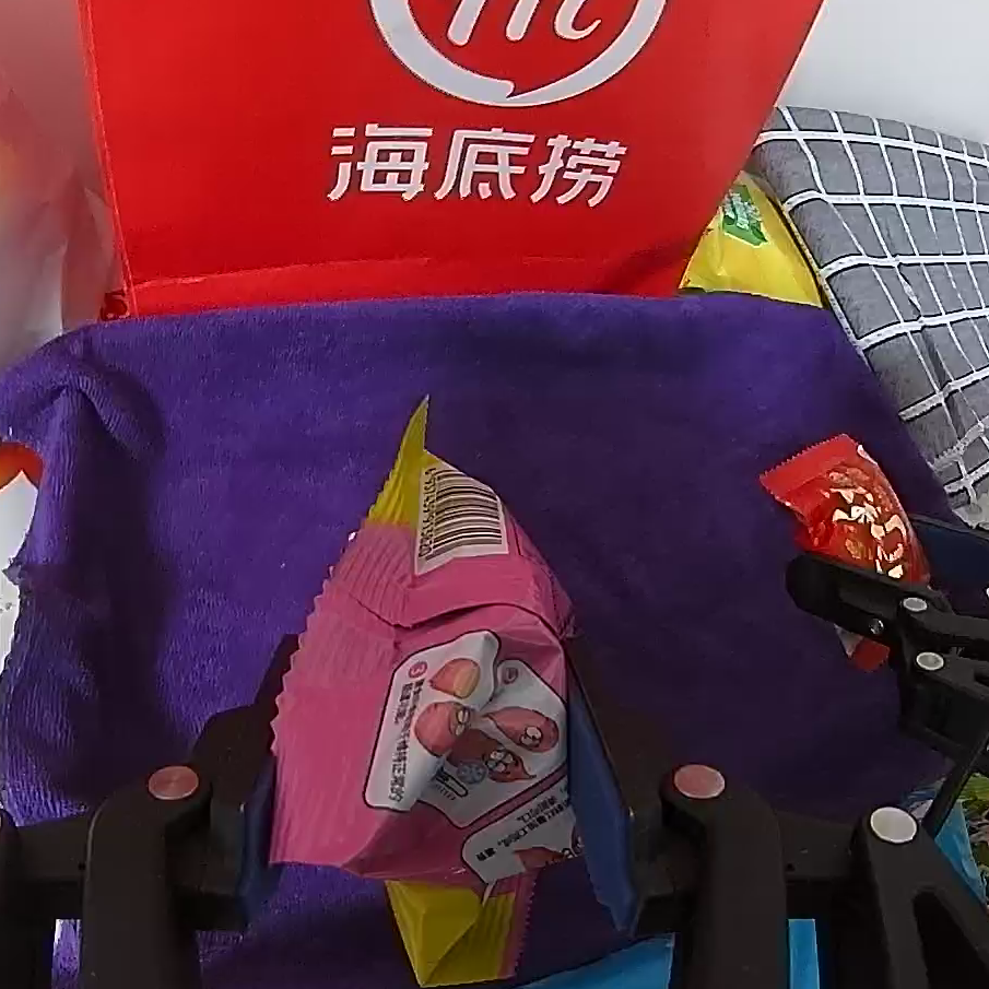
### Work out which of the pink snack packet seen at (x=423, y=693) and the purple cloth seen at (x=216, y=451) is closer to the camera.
The pink snack packet, I think.

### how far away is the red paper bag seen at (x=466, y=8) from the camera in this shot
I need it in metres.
It's about 0.142 m away.

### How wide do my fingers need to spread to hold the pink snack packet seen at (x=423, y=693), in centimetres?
I'd say 3.9 cm.

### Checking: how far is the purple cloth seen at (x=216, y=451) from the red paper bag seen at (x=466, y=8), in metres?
Roughly 0.157 m in a straight line.

